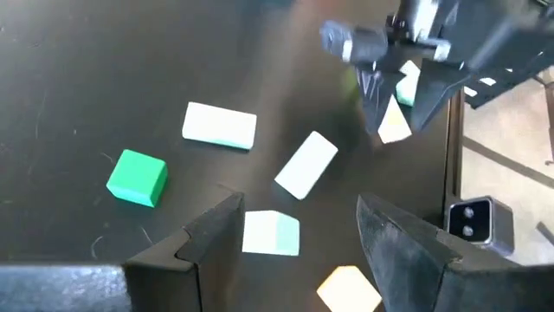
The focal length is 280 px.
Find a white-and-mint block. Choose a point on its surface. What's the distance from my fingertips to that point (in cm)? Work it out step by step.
Where the fingertips would meet: at (304, 207), depth ≈ 11.0 cm
White-and-mint block: at (270, 234), depth ≈ 21.2 cm
Ahead = object depth − fingertip depth = 21.2 − 11.0 = 10.2 cm
Right of the fingertips ≈ -1.6 cm
Down from the fingertips ≈ 3.8 cm
Straight-line distance = √(ahead² + right² + down²) = √(10.2² + (-1.6)² + 3.8²) = 11.0 cm
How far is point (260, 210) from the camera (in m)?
0.239
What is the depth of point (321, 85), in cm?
31.0
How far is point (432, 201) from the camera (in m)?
0.294
